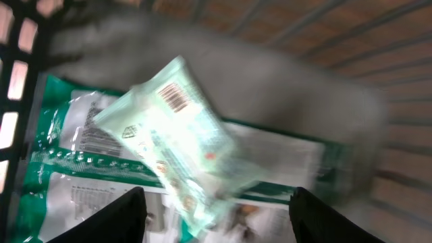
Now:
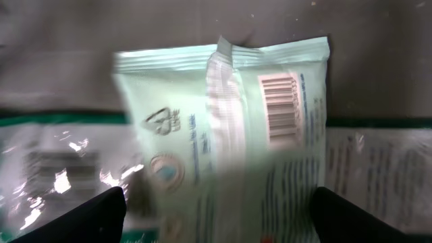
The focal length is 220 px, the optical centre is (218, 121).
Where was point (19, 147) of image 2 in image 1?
[85, 103]
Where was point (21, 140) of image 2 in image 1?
[87, 100]
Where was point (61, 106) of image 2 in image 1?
[112, 87]
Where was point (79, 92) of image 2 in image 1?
[126, 82]
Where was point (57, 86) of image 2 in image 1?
[113, 75]
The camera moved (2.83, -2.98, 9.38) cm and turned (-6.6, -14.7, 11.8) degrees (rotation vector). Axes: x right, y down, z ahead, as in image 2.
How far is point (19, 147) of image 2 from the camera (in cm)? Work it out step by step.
In image 1: (85, 103)
Lens distortion: small
Without the rotation = (85, 103) rotated by (6.6, 14.7, -11.8) degrees = (149, 100)
Disparity in x = 149 - 19 = 130 px
Pixels from centre = 149 - 218 = -69 px
Depth = (focal length × move right - pixels from centre × move ahead) / disparity = (220 × 2.83 - (-69) × 9.38) / 130 = (622.6 - (-647.22)) / 130 = 1269.82 / 130 = 9.8 cm
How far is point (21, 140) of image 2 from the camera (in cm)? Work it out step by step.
In image 1: (87, 100)
Lens distortion: small
Without the rotation = (87, 100) rotated by (6.6, 14.7, -11.8) degrees = (150, 97)
Disparity in x = 150 - 21 = 129 px
Pixels from centre = 150 - 218 = -68 px
Depth = (focal length × move right - pixels from centre × move ahead) / disparity = (220 × 2.83 - (-68) × 9.38) / 129 = (622.6 - (-637.84)) / 129 = 1260.44 / 129 = 9.8 cm
